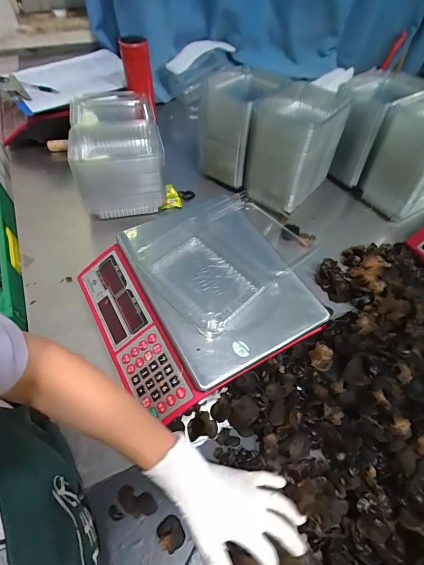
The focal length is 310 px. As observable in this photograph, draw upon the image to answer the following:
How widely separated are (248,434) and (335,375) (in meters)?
0.16

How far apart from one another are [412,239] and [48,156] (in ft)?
2.88

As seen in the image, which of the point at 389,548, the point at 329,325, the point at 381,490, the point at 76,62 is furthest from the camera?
the point at 76,62

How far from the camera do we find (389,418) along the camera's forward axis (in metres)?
0.42

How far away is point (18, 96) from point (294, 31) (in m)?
0.91

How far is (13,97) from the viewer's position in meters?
0.73

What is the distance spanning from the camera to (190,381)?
420 mm

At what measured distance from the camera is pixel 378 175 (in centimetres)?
68.5

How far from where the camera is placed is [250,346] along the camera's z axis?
42.6cm

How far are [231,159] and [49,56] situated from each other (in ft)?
1.80

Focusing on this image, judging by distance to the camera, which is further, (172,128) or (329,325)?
(172,128)

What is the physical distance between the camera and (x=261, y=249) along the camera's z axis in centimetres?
56.5

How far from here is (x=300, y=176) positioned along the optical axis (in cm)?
62.8

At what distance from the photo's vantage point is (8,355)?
278 mm

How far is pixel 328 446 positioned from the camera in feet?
1.45

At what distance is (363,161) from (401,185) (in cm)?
10.6

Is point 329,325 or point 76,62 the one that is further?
point 76,62

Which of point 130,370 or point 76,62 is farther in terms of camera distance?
point 76,62

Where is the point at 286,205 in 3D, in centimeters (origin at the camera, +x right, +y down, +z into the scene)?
(16.2, -16.6, 67.4)

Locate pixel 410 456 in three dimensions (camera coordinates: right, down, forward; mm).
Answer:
(252, 221, 396)

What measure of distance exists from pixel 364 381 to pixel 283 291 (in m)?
0.17

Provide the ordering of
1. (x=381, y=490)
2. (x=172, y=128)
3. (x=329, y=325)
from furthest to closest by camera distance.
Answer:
(x=172, y=128), (x=329, y=325), (x=381, y=490)

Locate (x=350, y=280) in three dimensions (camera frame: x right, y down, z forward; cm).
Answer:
(27.4, -0.4, 61.6)
